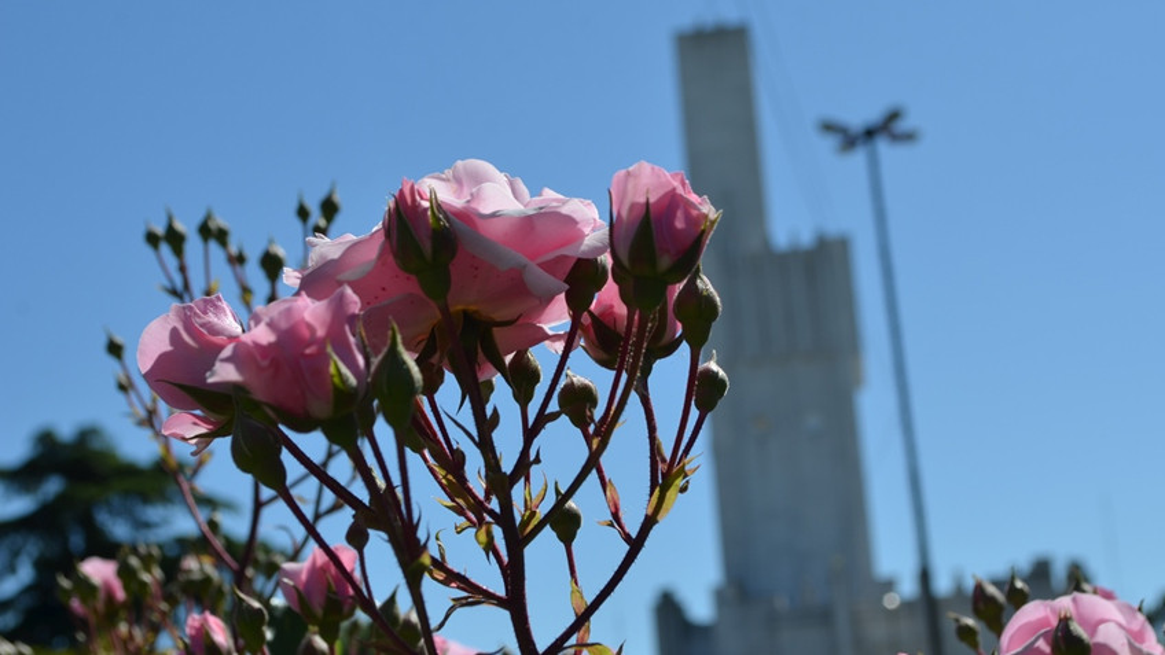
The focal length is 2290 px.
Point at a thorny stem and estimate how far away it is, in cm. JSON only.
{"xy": [603, 424], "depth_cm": 56.9}
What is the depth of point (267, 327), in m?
0.50
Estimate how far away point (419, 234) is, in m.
0.52
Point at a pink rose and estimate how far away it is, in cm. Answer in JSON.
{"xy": [482, 260], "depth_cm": 53.7}
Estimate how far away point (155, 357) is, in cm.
53.2
